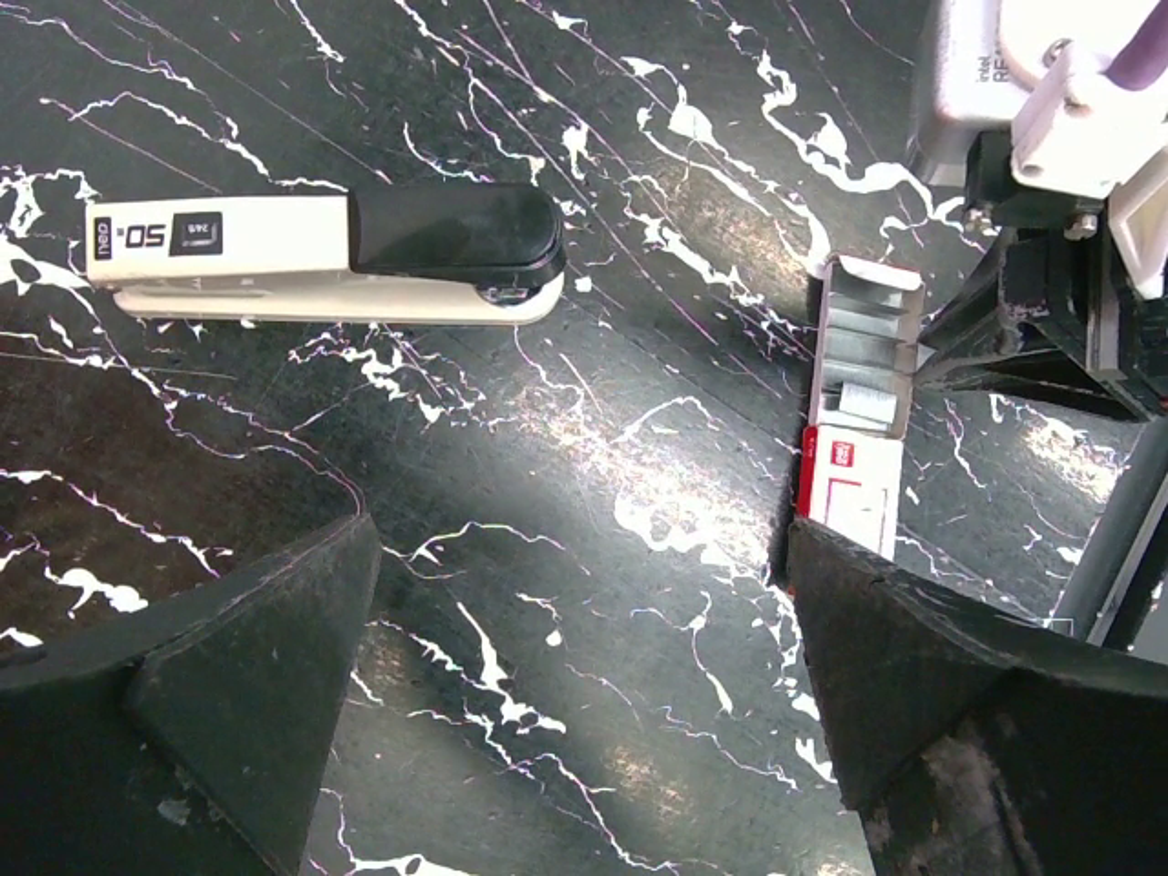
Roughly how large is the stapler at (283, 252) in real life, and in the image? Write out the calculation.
Real size: about 14.4 cm
Opposite edges: (86, 252), (564, 252)
Size in pixels = 564 - 86 = 478 px
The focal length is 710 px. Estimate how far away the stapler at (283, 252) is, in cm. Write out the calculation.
Distance = focal length * real size / size in pixels = 710 * 14.4 / 478 = 21.4 cm
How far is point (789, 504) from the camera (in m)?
0.293
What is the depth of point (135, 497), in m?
0.243
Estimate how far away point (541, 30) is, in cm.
27.3
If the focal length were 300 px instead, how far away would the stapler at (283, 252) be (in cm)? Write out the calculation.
Distance = focal length * real size / size in pixels = 300 * 14.4 / 478 = 9.0 cm
